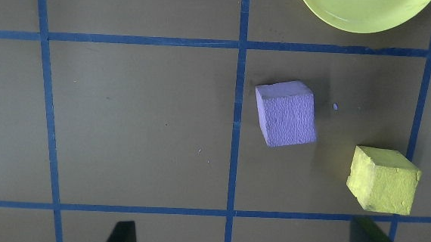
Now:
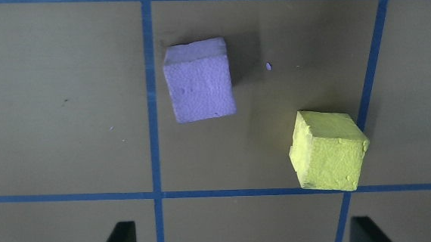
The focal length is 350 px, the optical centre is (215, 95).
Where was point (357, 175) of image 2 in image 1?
[410, 201]
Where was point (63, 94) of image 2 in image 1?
[164, 119]
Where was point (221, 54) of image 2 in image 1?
[309, 92]
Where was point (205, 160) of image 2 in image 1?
[273, 184]
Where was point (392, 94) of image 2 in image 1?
out of view
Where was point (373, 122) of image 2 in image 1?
[419, 159]
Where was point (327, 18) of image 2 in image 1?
[385, 70]
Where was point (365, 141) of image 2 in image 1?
[418, 171]
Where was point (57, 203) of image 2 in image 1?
[140, 215]
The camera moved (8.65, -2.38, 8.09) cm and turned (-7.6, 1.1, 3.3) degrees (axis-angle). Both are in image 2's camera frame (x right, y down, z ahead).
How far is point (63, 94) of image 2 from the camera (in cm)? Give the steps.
In image 1: (164, 119)
Lens distortion: small
Corrected for the turn = (164, 119) rotated by (7.6, -1.1, -3.3) degrees = (157, 76)
Parallax in x = 157 − 63 = 94 px
Pixels from centre = 157 − 215 = -58 px
Depth = (focal length × move right − pixels from centre × move ahead) / parallax = (350 × 8.65 − (-58) × 8.09) / 94 = (3027.5 − (-469.22)) / 94 = 3496.72 / 94 = 37.2 cm
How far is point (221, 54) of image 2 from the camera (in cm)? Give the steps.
In image 1: (309, 92)
Lens distortion: small
Corrected for the turn = (309, 92) rotated by (7.6, -1.1, -3.3) degrees = (301, 40)
Parallax in x = 301 − 221 = 80 px
Pixels from centre = 301 − 215 = 86 px
Depth = (focal length × move right − pixels from centre × move ahead) / parallax = (350 × 8.65 − 86 × 8.09) / 80 = (3027.5 − 695.74) / 80 = 2331.76 / 80 = 29.1 cm
